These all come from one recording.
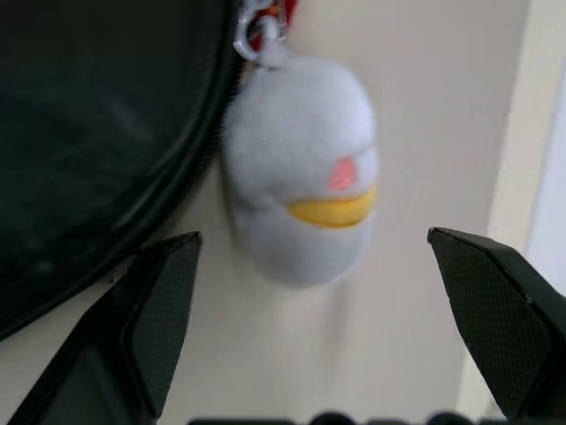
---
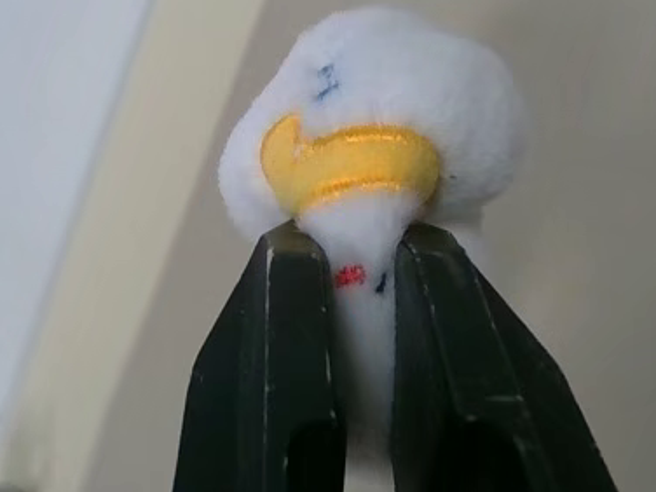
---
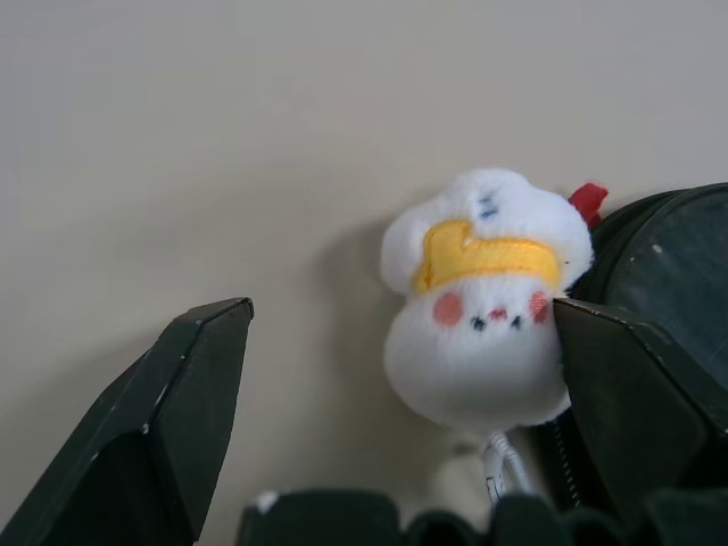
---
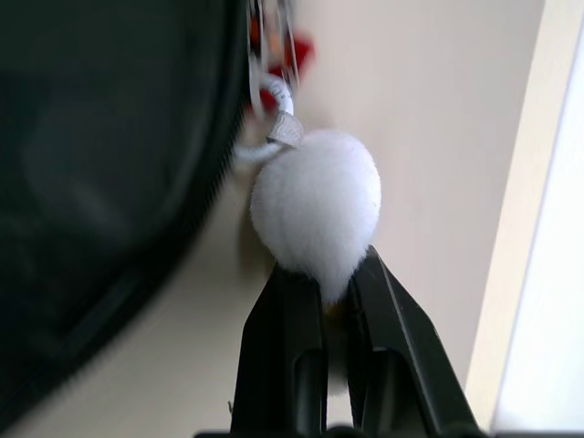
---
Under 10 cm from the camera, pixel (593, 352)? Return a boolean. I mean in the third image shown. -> True
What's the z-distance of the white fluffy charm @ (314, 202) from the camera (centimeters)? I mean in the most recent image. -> 7.0
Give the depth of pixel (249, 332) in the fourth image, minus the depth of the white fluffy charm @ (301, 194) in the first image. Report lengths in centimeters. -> -2.9
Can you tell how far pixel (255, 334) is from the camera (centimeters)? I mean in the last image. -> 6.5
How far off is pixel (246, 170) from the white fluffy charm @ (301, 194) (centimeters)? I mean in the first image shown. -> 1.6
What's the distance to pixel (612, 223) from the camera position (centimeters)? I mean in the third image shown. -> 13.9
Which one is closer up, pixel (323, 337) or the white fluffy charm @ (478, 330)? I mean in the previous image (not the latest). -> white fluffy charm @ (478, 330)
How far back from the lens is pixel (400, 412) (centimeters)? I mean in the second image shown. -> 7.6
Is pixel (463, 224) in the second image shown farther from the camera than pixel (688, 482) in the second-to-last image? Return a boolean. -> True
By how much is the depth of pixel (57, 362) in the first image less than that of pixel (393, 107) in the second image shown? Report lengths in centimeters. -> 3.1
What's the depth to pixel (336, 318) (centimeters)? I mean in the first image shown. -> 16.6
